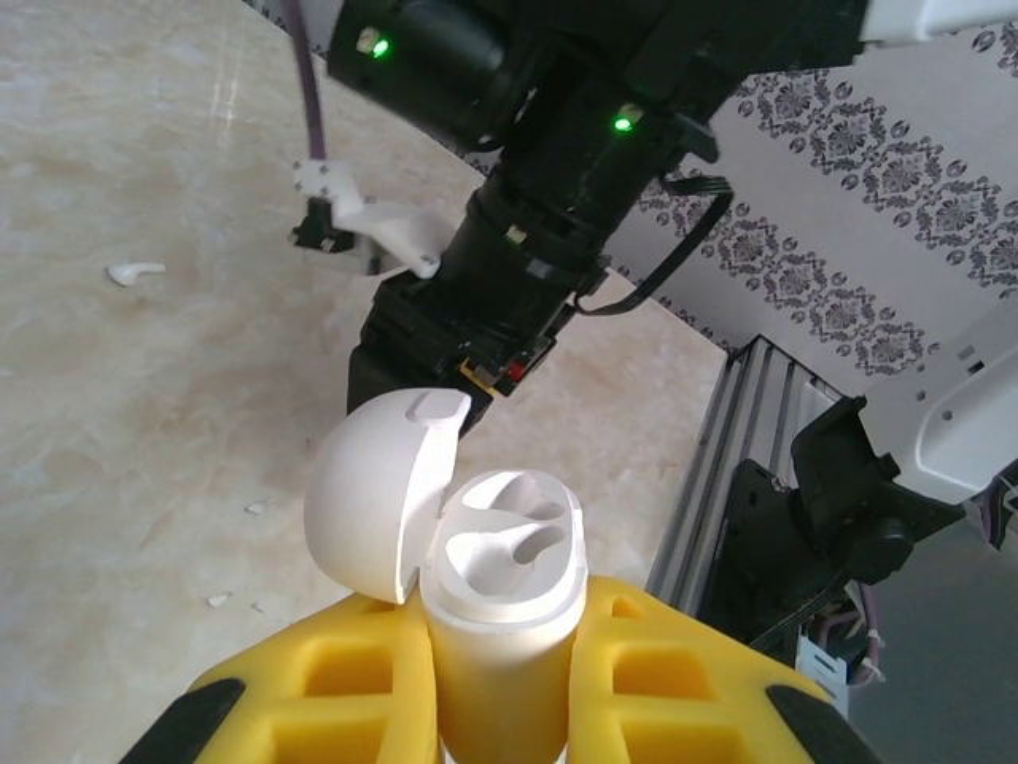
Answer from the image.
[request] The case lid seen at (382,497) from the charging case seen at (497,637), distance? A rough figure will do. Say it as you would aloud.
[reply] two centimetres
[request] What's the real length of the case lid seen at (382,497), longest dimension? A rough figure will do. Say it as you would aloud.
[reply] three centimetres
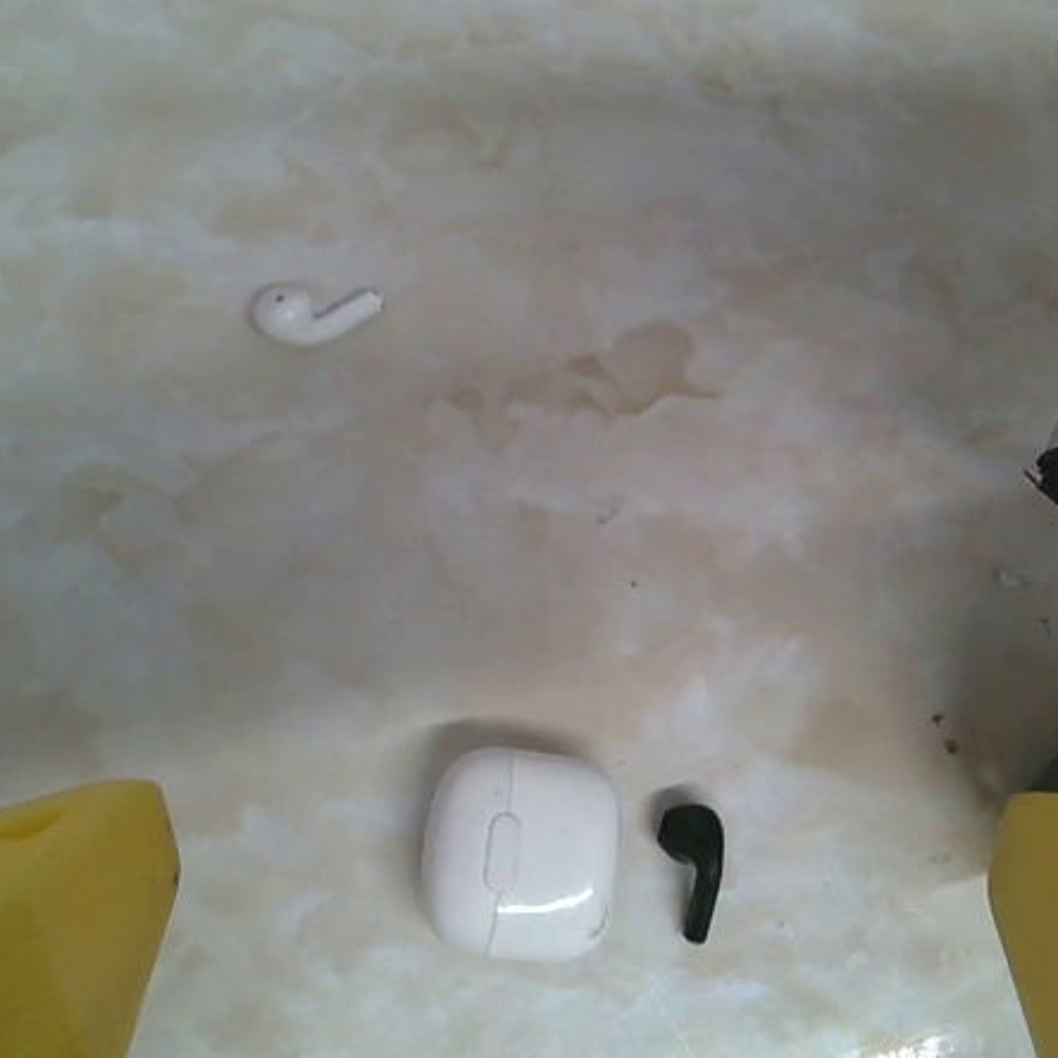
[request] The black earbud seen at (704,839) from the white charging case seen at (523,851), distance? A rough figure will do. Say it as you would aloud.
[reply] five centimetres
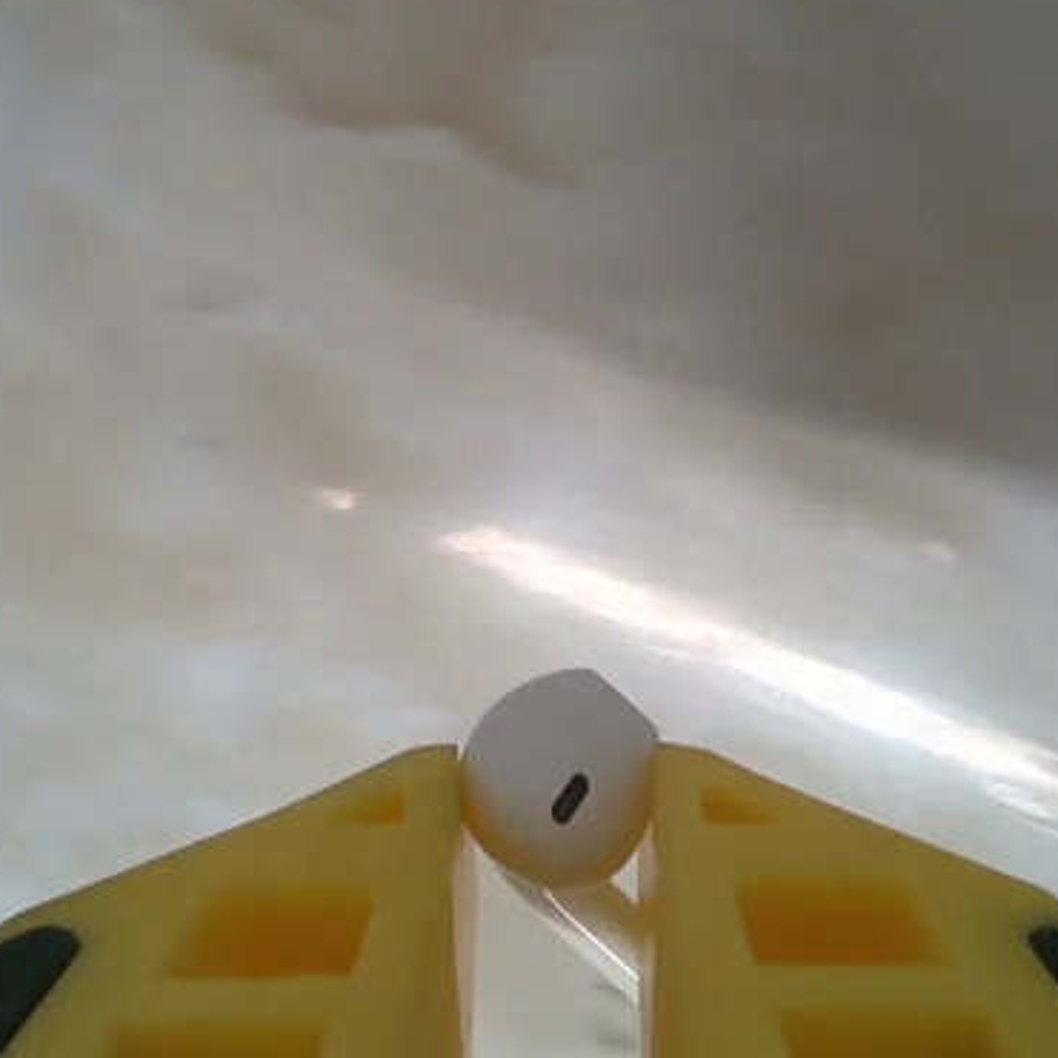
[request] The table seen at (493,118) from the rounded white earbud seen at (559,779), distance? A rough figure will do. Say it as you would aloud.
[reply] seven centimetres
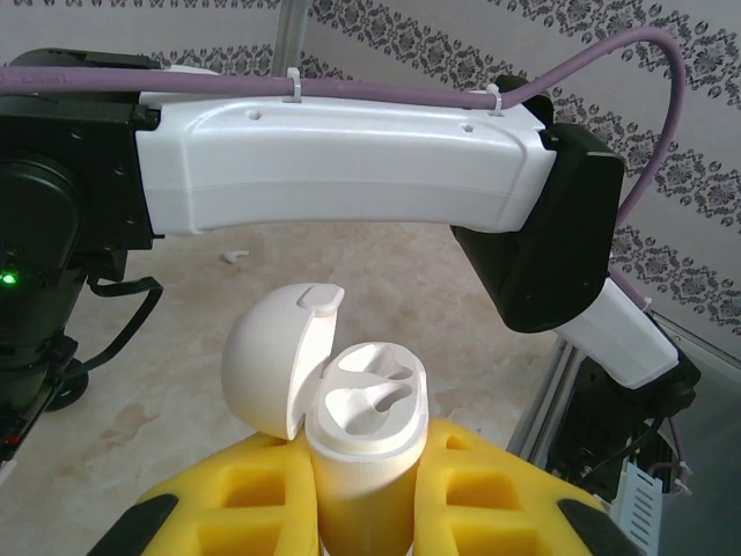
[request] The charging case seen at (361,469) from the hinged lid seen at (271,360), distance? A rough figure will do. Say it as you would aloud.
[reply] two centimetres
